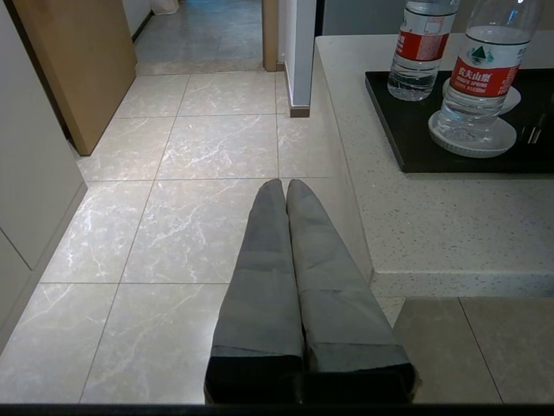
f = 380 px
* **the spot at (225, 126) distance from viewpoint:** 225 centimetres
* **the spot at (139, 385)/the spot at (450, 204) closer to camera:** the spot at (450, 204)
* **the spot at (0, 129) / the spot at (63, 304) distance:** 62 centimetres
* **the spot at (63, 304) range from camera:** 128 centimetres
